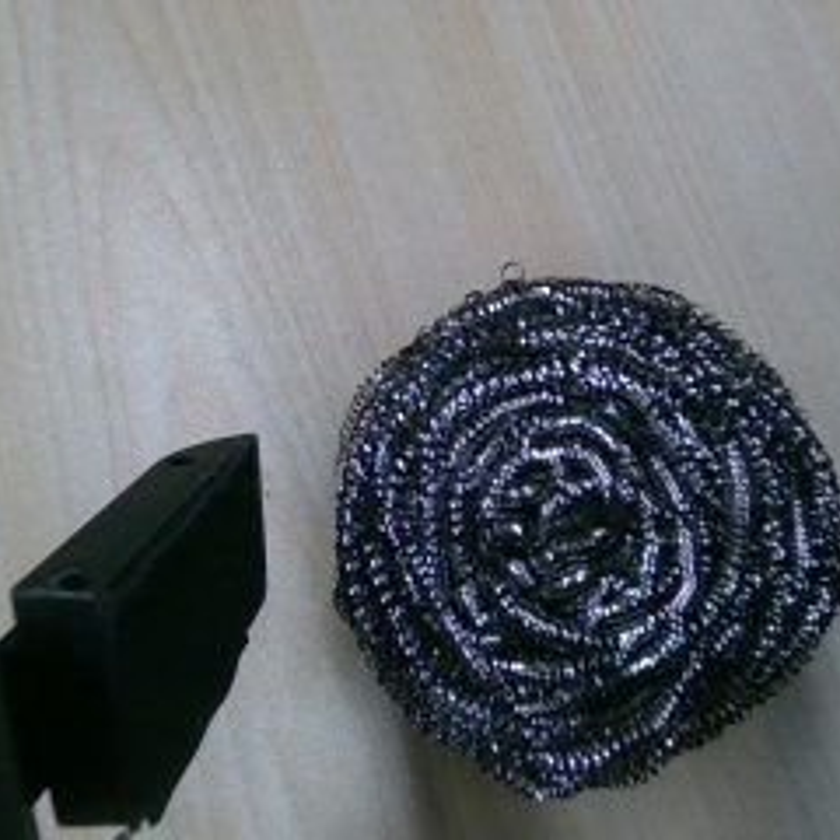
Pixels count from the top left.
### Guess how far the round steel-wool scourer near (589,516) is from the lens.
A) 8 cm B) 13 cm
A

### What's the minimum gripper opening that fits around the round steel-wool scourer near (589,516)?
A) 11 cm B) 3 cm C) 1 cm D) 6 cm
D

